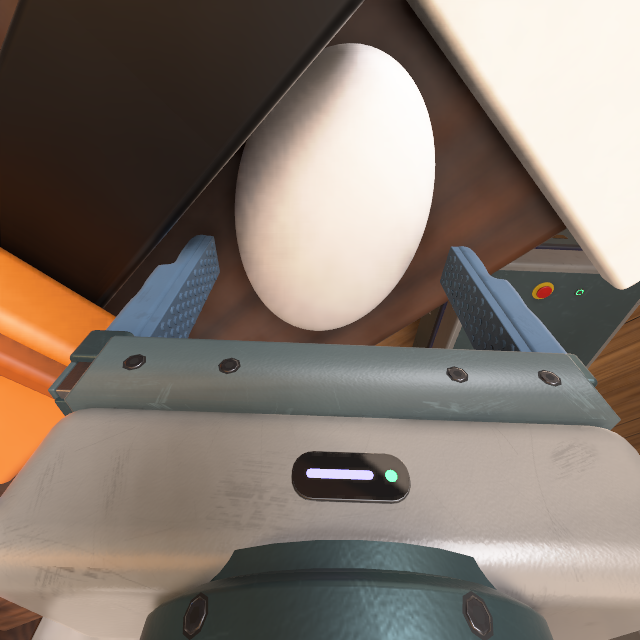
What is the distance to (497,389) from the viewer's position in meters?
0.070

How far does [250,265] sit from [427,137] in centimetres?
9.8

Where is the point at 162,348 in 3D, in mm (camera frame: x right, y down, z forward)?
(-36, 7, 76)

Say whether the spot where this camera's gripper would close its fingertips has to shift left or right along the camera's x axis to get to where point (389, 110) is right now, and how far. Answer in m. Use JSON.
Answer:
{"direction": "right", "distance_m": 0.018}

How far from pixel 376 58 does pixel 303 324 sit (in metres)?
0.126

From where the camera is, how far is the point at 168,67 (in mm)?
91

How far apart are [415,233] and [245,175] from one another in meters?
0.077

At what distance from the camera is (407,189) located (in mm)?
128

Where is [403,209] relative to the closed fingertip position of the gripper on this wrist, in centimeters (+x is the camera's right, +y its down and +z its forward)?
(2.8, -1.5, -2.8)

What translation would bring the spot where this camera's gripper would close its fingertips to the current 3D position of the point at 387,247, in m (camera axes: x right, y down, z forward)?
(0.024, -0.002, -0.017)

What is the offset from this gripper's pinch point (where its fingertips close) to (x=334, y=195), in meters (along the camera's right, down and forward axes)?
(0.000, -0.020, -0.031)

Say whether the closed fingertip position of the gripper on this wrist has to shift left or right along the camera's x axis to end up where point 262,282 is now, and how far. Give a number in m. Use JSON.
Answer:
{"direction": "left", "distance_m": 0.036}

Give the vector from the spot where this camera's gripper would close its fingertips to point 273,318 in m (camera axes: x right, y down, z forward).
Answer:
(-0.036, 0.029, 0.054)

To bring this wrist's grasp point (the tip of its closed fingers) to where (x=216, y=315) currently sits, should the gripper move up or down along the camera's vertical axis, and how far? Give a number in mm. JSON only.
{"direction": "down", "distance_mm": 27}

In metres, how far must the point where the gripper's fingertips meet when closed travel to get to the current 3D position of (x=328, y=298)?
0.020

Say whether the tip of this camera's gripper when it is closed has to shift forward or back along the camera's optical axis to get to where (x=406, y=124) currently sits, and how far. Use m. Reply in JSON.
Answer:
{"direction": "back", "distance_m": 0.045}

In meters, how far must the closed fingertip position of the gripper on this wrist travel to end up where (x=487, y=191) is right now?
0.085

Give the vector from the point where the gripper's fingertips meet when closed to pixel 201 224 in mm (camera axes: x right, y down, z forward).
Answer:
(-69, -21, 14)

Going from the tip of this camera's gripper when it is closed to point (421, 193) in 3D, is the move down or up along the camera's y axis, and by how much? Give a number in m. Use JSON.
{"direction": "up", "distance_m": 0.021}

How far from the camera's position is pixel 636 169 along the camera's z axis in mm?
141
